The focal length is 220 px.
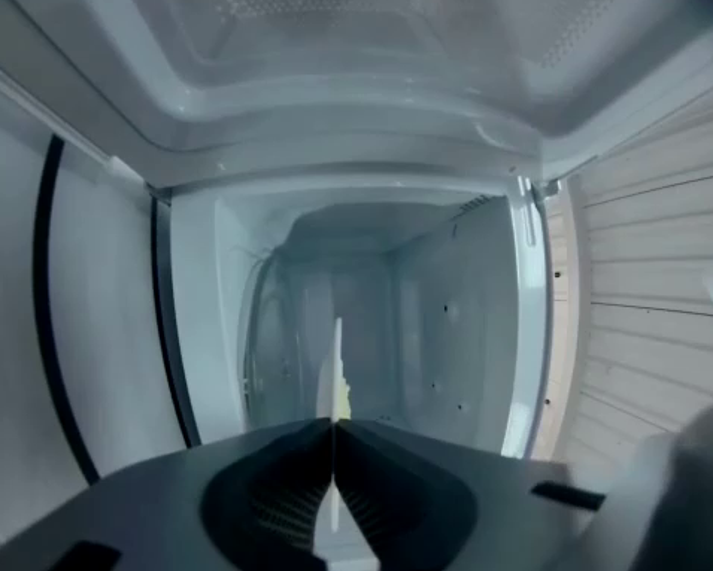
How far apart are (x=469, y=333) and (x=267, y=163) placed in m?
0.176

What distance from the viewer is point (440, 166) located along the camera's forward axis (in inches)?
3.87

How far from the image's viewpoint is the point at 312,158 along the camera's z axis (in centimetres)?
8.3

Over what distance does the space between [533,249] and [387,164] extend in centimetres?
9.2

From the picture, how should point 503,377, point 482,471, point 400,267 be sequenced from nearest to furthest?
point 482,471
point 503,377
point 400,267

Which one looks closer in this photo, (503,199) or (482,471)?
(482,471)

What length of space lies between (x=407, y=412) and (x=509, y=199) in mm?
304

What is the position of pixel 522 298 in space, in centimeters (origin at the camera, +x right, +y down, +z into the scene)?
(9.5, 0.6, 11.6)

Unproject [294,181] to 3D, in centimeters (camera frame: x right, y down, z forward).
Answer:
(-2.7, -4.8, 9.6)

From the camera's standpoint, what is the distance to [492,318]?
0.468 feet

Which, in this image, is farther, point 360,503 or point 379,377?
point 379,377

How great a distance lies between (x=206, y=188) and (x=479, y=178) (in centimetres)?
13.0

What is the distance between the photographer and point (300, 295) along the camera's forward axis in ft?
1.050

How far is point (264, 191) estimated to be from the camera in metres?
0.096

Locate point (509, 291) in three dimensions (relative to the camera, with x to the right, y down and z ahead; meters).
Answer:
(0.093, 0.002, 0.126)

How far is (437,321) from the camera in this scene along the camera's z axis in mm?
224

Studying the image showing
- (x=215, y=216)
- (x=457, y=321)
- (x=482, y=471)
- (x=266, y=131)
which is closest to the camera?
(x=482, y=471)

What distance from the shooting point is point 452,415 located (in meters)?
0.189

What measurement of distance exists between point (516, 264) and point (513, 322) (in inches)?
1.35

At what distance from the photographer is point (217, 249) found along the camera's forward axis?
9.0cm

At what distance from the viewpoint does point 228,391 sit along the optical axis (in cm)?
8.8

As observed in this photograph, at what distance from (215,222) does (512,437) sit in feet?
0.699

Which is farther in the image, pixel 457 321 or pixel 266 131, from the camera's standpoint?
pixel 457 321
